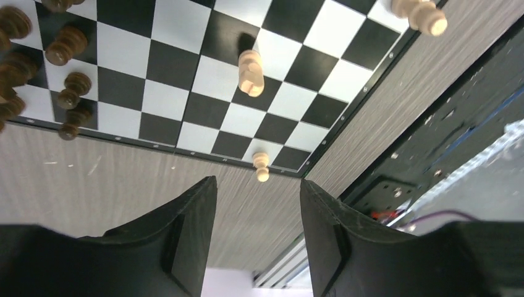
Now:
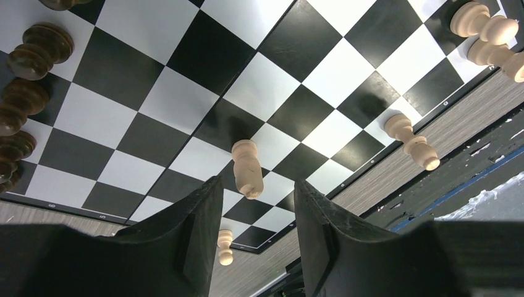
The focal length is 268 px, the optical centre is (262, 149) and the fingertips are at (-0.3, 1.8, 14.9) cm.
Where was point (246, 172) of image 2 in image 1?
[245, 73]
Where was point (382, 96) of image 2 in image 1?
out of view
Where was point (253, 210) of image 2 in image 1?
[281, 129]
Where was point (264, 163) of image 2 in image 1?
[273, 73]
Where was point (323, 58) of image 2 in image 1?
out of view
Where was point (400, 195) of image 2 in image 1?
[449, 100]
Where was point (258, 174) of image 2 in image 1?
[257, 74]
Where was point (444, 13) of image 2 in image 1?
out of view
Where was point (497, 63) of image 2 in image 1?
out of view
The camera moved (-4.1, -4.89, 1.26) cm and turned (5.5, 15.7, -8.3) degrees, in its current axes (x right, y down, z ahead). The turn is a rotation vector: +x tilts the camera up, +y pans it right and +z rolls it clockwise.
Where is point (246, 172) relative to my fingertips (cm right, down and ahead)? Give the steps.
Match in image 1: (245, 73)
Lens distortion: small
With the camera's turn undone = (245, 73) rotated by (-5.5, -15.7, 8.3) degrees = (179, 90)
Parallax in y = 90 − 172 = -82 px
Pixels from centre = 90 − 149 = -59 px
Depth = (focal length × move down − pixels from centre × move ahead) / parallax = (268 × (-4.89) − (-59) × 1.26) / (-82) = (-1310.52 − (-74.34)) / (-82) = -1236.18 / (-82) = 15.1 cm
Right of the camera = (x − centre x) × depth / focal length = (246 − 262) × 15.1 / 268 = -0.9 cm
Down from the camera = (y − centre y) × depth / focal length = (172 − 149) × 15.1 / 268 = 1.3 cm
From the fingertips = (right, down, depth) − fingertips = (-0.9, 1.3, 15.1) − (-0.3, 1.8, 14.9) = (-0.6, -0.5, 0.2) cm
Would closing now pinch that exact spot? maybe
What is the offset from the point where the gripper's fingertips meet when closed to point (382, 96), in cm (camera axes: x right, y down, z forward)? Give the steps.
Match in image 1: out of view, so can't triangulate
Depth ≈ 16.8 cm
Right of the camera = (x − centre x) × depth / focal length = (382 − 262) × 16.8 / 268 = 7.5 cm
Down from the camera = (y − centre y) × depth / focal length = (96 − 149) × 16.8 / 268 = -3.3 cm
From the fingertips = (right, down, depth) − fingertips = (7.5, -3.3, 16.8) − (-0.3, 1.8, 14.9) = (7.8, -5.1, 1.9) cm
Would closing now pinch that exact spot? no
